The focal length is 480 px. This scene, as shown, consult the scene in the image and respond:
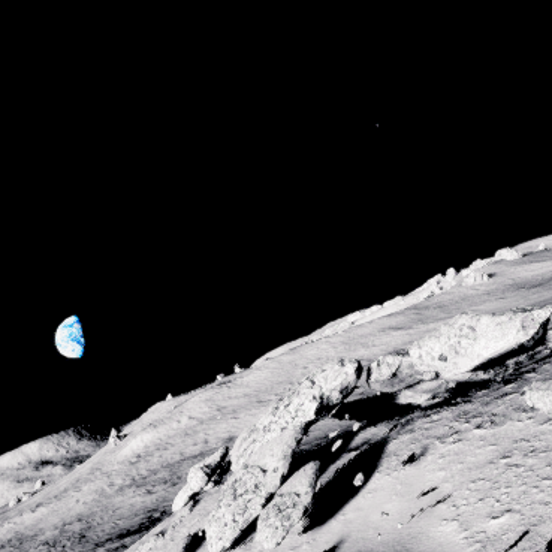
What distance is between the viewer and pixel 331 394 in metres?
6.13

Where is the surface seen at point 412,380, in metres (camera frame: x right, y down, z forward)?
(1.94, 1.57, 6.75)

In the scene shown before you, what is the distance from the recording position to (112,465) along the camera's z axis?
228ft

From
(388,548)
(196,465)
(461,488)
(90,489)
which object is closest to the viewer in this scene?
(388,548)

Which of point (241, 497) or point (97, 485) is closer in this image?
point (241, 497)

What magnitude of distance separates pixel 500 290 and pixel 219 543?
79453 mm

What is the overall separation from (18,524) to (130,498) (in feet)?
102

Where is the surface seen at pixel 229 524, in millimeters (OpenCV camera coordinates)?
(-536, 2878, 5117)

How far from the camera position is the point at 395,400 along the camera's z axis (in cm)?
758

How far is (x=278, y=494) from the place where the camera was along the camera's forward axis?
4656mm

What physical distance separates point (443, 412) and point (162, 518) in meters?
24.2

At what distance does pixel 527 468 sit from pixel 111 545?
81.4 ft

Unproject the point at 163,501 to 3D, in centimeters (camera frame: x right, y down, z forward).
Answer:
(-834, 1696, 3324)

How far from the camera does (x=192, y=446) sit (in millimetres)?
56657

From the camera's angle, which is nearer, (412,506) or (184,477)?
(412,506)

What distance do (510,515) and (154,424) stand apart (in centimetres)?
7880

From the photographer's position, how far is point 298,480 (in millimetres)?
4624

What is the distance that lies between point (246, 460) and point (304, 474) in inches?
71.5

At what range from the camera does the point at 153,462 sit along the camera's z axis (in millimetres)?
58203

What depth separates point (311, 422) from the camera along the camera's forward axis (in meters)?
6.24

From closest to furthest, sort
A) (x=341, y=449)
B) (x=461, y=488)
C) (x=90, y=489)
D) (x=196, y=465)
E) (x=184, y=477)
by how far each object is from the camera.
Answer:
(x=461, y=488), (x=341, y=449), (x=196, y=465), (x=184, y=477), (x=90, y=489)

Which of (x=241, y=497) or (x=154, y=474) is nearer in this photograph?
(x=241, y=497)

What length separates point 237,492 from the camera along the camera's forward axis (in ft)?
18.0
